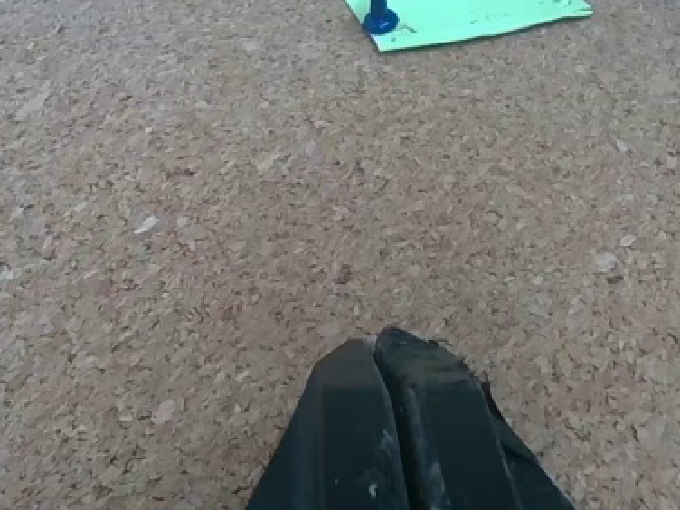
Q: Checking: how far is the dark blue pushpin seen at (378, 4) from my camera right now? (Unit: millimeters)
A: Approx. 156 mm.
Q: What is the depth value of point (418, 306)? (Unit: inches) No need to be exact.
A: Approx. 4 in.
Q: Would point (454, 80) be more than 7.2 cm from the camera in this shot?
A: Yes.
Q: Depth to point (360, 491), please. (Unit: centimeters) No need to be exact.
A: Approx. 6 cm.
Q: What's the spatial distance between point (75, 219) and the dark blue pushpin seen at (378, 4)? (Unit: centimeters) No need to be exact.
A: Approx. 8 cm.
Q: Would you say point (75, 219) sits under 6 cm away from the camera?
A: No.
